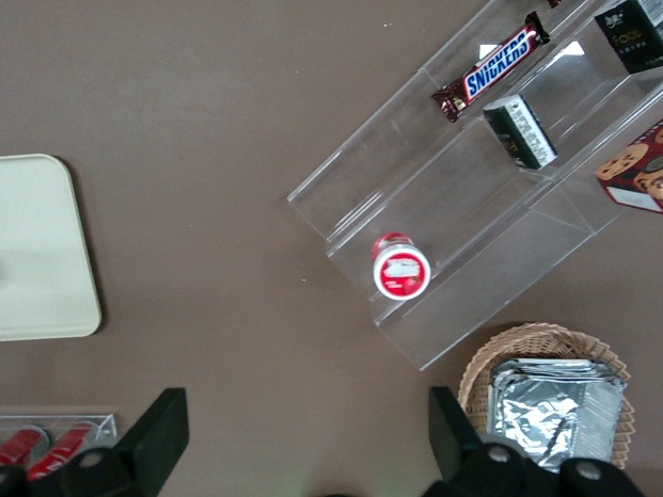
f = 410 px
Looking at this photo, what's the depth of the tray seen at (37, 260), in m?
0.592m
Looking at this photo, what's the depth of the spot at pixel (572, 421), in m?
0.568m
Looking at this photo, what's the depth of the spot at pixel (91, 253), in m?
0.589m
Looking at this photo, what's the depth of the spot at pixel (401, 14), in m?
0.501m
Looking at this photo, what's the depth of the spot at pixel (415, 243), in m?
0.565m
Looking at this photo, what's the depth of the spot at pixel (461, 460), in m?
0.101m
